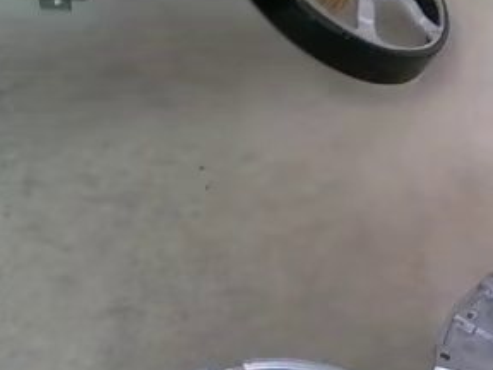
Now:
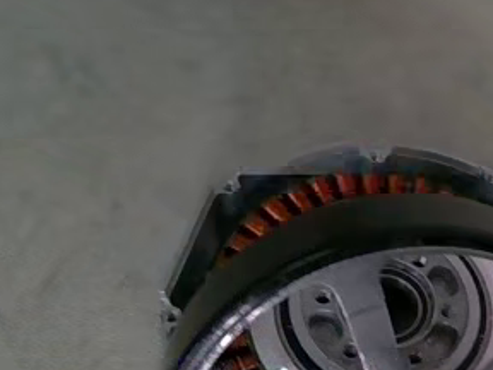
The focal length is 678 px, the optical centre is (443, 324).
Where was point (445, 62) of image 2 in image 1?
[345, 242]
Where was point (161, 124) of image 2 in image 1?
[50, 367]
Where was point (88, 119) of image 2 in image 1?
out of view
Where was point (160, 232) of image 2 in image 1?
out of view
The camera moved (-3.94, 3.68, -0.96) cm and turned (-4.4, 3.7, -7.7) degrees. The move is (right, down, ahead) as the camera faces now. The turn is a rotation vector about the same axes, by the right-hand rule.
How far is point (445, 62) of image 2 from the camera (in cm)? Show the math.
Match in image 1: (345, 242)
Lens distortion: small
With the camera's turn undone = (345, 242) rotated by (4.4, -3.7, 7.7) degrees = (314, 172)
Parallax in x = 314 - 445 = -131 px
Pixels from centre = 314 - 443 = -129 px
Depth = (focal length * move right - pixels from centre * move ahead) / parallax = (678 * (-3.94) - (-129) * (-0.96)) / (-131) = (-2671.32 - 123.84) / (-131) = -2795.16 / (-131) = 21.3 cm
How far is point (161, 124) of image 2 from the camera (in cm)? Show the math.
Match in image 1: (50, 367)
Lens distortion: too large to triangulate
Estimated depth ≈ 17.9 cm
